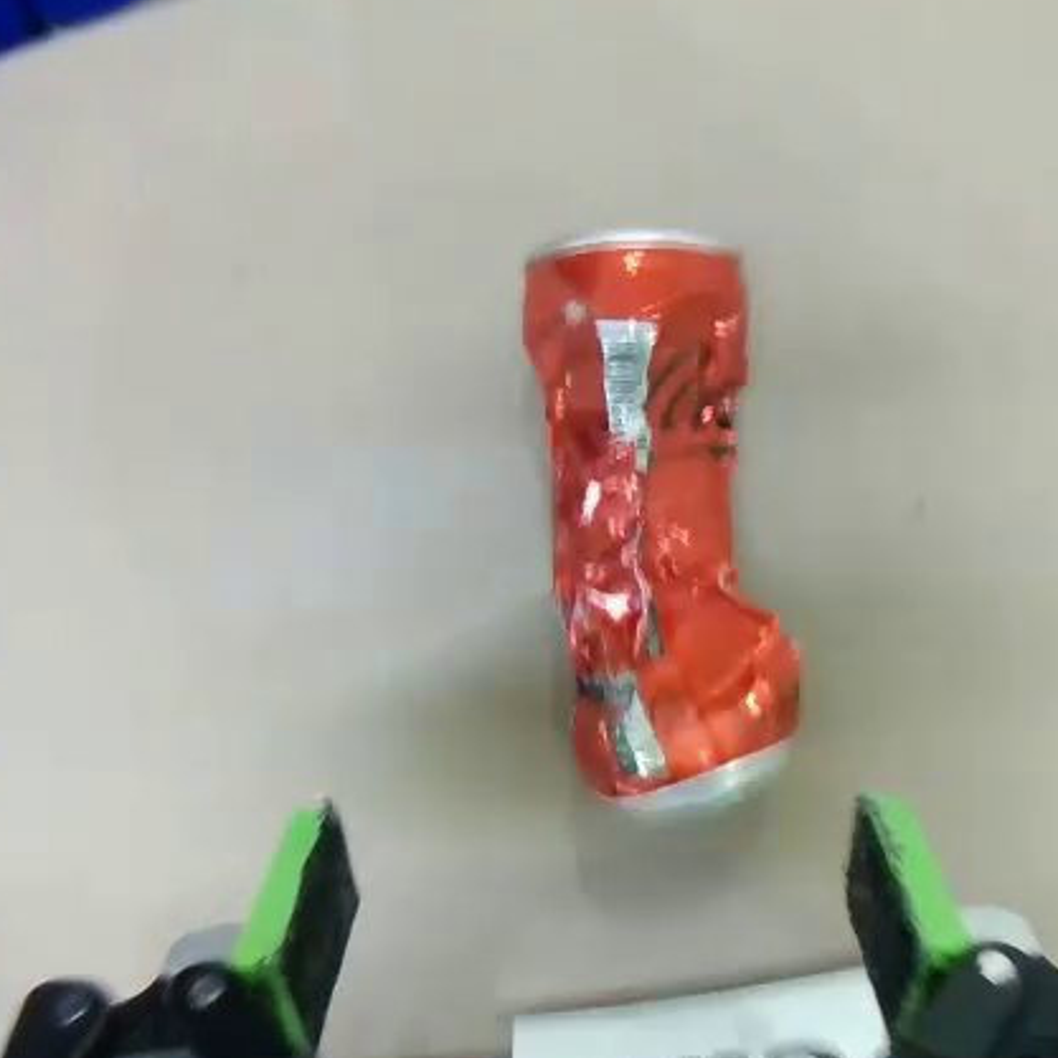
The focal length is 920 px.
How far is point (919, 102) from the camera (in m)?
0.228
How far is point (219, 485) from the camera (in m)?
0.236
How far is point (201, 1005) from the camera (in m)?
0.087
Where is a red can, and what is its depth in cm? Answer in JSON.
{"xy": [686, 668], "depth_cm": 20.1}
